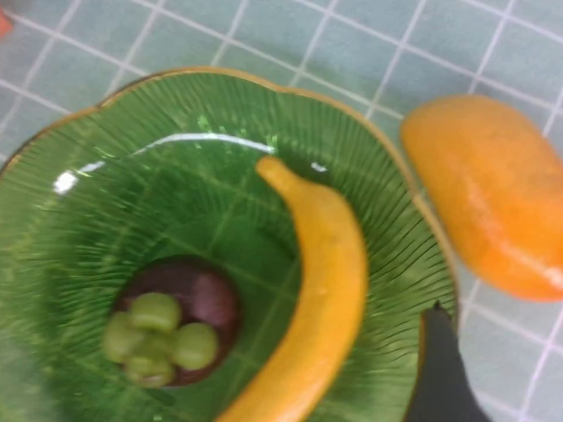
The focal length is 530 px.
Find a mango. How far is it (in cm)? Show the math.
Location: (500, 198)
Opposite edges: (455, 96), (559, 300)
Size in the image = √((559 - 455)² + (300 - 96)²) = 229 px
Physical size ≈ 11.4 cm
Distance = focal length × physical size / size in the image = 530 × 11.4 / 229 = 26.4 cm
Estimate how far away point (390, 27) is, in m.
0.323
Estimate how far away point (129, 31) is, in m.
0.329
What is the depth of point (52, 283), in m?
0.301
